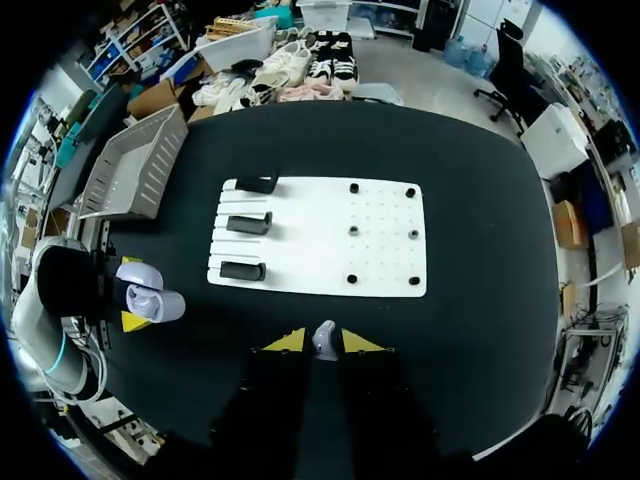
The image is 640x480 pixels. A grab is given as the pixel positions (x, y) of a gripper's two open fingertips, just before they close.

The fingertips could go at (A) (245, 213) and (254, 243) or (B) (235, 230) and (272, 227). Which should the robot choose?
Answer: A

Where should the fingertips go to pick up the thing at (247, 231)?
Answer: [[252, 243], [256, 212]]

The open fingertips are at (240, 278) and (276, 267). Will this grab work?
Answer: No

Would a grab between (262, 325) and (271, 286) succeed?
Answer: No

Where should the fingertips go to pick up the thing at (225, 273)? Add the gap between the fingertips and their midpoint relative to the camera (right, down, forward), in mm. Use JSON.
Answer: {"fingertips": [[246, 288], [250, 256]], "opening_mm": 43, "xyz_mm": [-98, 28, 259]}

